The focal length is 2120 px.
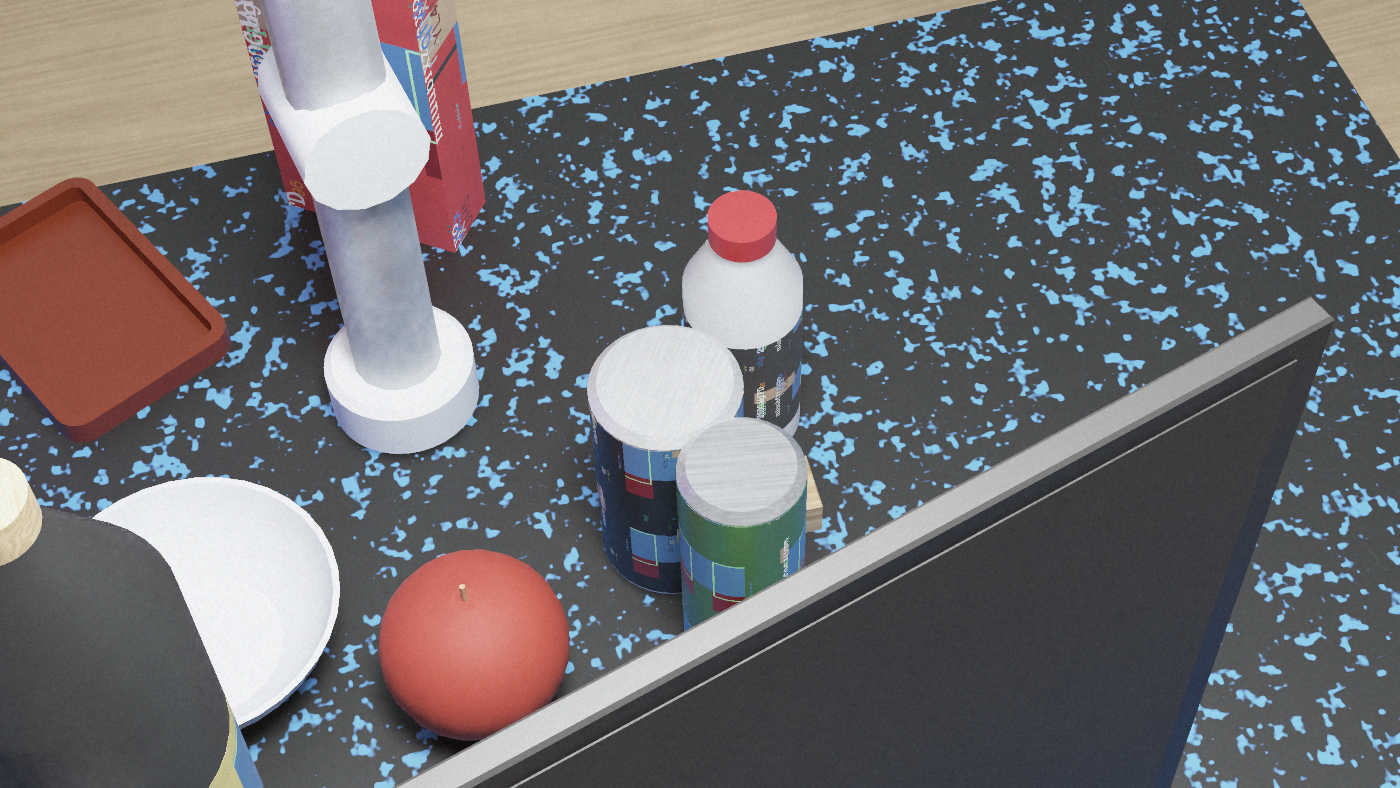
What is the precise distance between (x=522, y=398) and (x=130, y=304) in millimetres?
211

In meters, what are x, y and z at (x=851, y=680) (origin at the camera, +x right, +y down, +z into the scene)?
(0.033, 0.063, 0.464)

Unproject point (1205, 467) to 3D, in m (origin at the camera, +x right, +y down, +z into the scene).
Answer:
(0.116, 0.017, 0.486)

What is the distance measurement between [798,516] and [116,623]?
0.291m

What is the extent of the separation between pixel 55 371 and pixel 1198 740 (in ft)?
1.886

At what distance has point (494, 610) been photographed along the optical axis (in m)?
0.880

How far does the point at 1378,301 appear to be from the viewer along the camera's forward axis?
106.1 cm

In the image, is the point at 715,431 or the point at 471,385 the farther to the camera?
the point at 471,385

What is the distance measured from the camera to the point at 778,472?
846mm

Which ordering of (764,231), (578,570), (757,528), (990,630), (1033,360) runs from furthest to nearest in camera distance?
1. (1033,360)
2. (578,570)
3. (764,231)
4. (757,528)
5. (990,630)

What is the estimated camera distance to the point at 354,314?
0.957 m

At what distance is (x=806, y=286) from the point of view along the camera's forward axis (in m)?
1.075

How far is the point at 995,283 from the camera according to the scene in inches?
42.27

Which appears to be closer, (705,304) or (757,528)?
(757,528)

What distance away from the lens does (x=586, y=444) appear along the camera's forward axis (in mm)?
1020

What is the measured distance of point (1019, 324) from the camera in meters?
1.058

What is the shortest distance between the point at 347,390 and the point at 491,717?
196 mm

